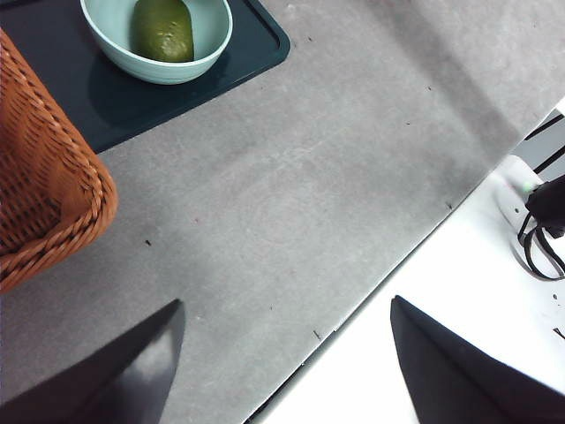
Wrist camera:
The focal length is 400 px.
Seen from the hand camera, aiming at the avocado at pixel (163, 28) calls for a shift up.
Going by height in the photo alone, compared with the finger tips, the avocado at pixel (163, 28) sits higher.
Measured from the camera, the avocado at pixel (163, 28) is 13.5 inches away.
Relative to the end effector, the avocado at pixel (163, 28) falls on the left.
